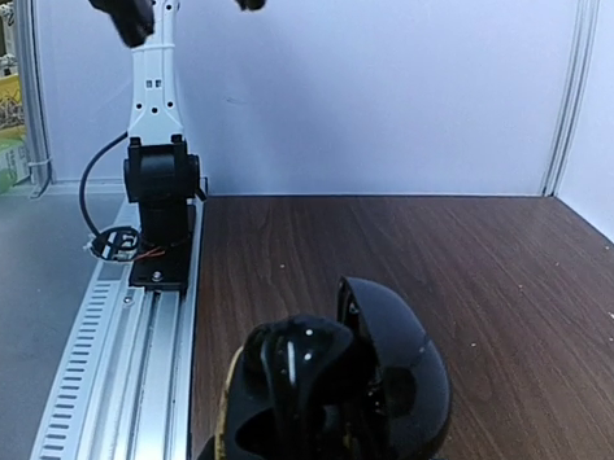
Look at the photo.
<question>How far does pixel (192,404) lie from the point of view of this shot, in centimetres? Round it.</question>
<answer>Looks like 35 centimetres.</answer>
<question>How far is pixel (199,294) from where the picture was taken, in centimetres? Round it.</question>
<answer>Estimated at 48 centimetres.</answer>
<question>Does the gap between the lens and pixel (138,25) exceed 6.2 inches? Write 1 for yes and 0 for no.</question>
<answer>0</answer>
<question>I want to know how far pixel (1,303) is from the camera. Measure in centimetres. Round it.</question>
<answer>Around 41 centimetres.</answer>
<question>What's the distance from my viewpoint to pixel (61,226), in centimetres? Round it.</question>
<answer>Somewhere near 57 centimetres.</answer>
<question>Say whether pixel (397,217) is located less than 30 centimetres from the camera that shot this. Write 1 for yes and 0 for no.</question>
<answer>0</answer>
